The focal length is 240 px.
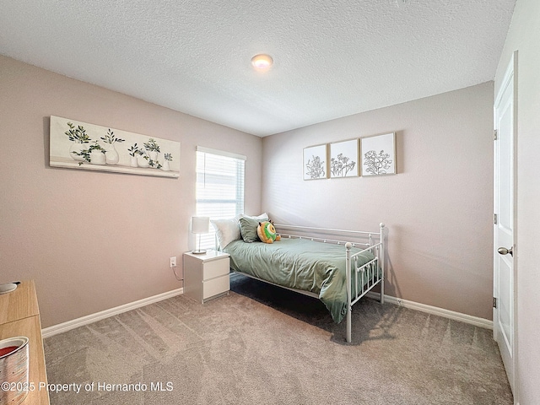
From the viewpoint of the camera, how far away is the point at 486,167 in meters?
2.29

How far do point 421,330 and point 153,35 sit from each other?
10.8ft

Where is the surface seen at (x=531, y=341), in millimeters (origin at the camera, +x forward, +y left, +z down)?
(1153, -1244, 659)

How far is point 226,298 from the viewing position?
2.96 metres

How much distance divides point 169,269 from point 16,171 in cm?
170

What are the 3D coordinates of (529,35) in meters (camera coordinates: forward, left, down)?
(1.20, -1.28, -0.83)

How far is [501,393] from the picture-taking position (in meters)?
1.51

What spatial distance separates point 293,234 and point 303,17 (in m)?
2.83

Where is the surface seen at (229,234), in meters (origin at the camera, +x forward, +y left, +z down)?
(3.35, 0.55, 0.45)

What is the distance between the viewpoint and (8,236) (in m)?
1.98

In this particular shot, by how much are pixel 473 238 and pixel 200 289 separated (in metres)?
2.89

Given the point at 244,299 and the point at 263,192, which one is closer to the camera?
the point at 244,299

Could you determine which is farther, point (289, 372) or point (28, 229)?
point (28, 229)

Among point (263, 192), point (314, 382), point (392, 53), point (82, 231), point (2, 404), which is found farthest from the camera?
point (263, 192)

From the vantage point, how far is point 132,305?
267 centimetres

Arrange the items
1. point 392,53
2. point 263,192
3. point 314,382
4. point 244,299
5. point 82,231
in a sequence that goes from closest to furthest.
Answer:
point 314,382 < point 392,53 < point 82,231 < point 244,299 < point 263,192

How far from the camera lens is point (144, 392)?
1529 millimetres

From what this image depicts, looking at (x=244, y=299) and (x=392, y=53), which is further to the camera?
(x=244, y=299)

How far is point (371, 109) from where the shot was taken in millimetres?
2994

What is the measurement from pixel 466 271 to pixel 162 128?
3.65 m

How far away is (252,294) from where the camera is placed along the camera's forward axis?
10.2 ft

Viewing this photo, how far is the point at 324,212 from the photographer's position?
3.45 metres

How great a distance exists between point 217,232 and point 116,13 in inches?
94.8
